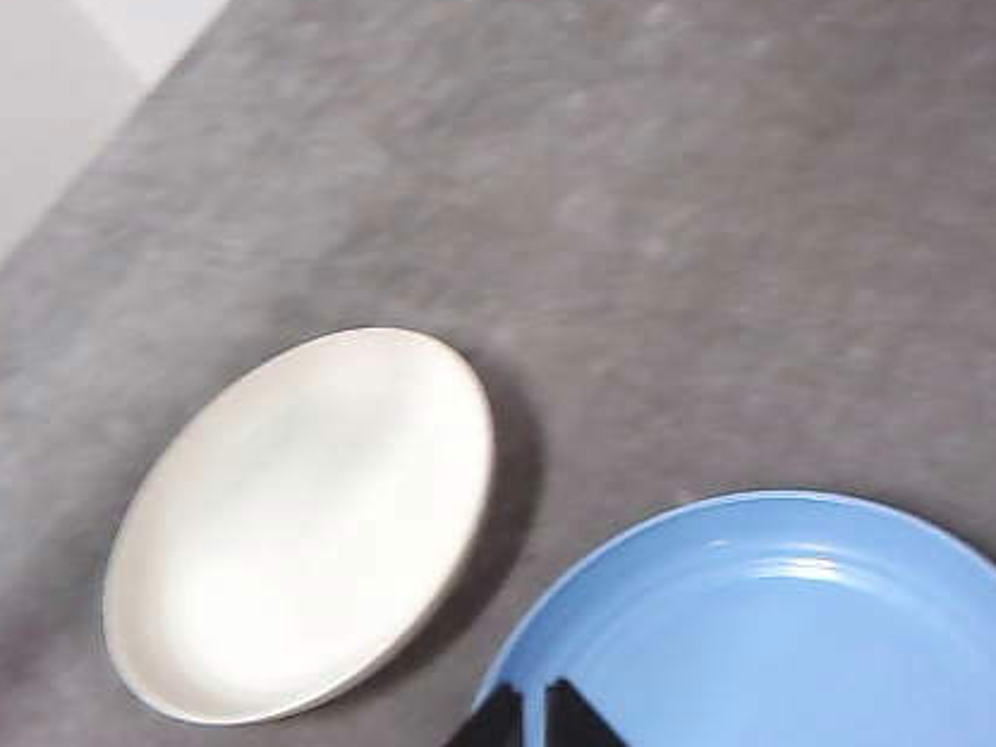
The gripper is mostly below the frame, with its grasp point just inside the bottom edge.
> lateral offset of the blue plate located at x=822, y=724 from the gripper fingers? Tell me briefly.
9.5 cm right.
> Along the tool's pointing axis, how far past the tip is the blue plate located at x=822, y=724? Tell me briefly.
19.3 cm or so.
> If the end effector travels 80 cm straight along where it's pointed, does it stop short of the white plate located at x=300, y=523?
nope
> Would the gripper have to move left or right to meet the white plate located at x=300, y=523? Tell me briefly.
Confirmed: left.
